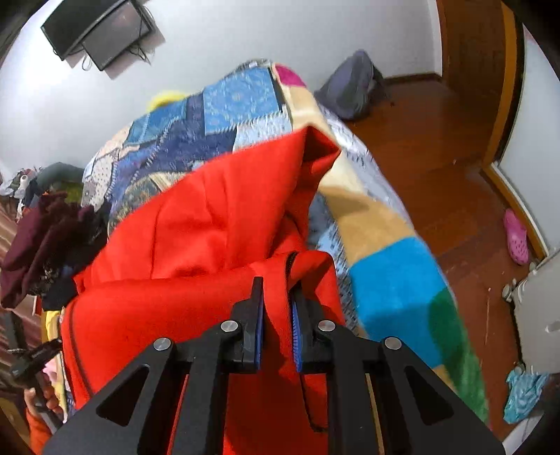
The distance from the camera to the grey backpack at (354, 88) is 948 mm.
The depth at the point at (297, 61) is 1041 mm.
From the camera's viewpoint, the farther of the point at (295, 70) and the bright fleece blanket at (396, 280) is the point at (295, 70).
Subtracting the depth of the point at (227, 298) from that of the point at (225, 176) gives 48 mm.
A straight line from the grey backpack at (354, 88) to the jacket at (210, 224) would be 1222 mm long.
